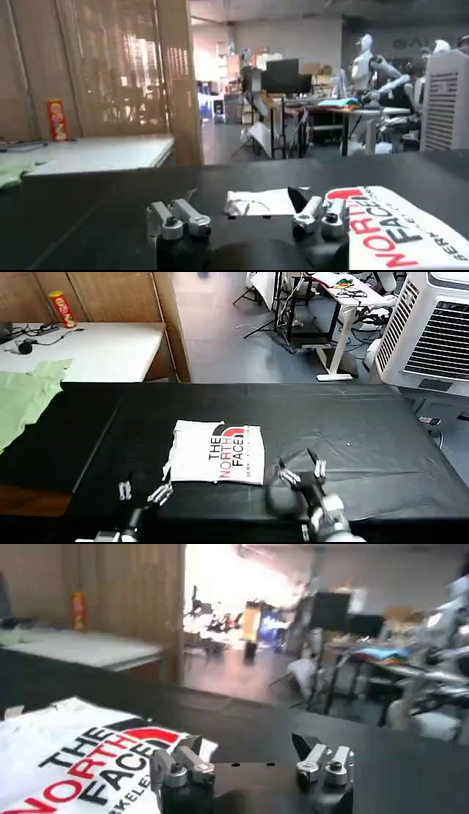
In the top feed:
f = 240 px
(1) Please tell me the depth of the spot at (182, 135) as seen from the camera. Answer in m.
Solution: Judging by eye, the spot at (182, 135) is 1.2 m from the camera.
(2) Tell me the distance between the spot at (381, 130) and the spot at (370, 69). Answer in m.
Solution: Straight-line distance, the spot at (381, 130) to the spot at (370, 69): 1.2 m.
(3) So how far away from us is the spot at (370, 69) in this picture? Answer in m.
Solution: Relative to the camera, the spot at (370, 69) sits at a depth of 2.9 m.
(4) How much farther away does the spot at (440, 105) sit than the spot at (193, 181)? Answer in m.
Solution: The depth offset of the spot at (440, 105) relative to the spot at (193, 181) is 0.8 m.
(5) What's the length of the vector from the shirt seen at (398, 223) to the spot at (193, 181)? Answer in m.
Solution: The distance from the shirt seen at (398, 223) to the spot at (193, 181) is 0.4 m.
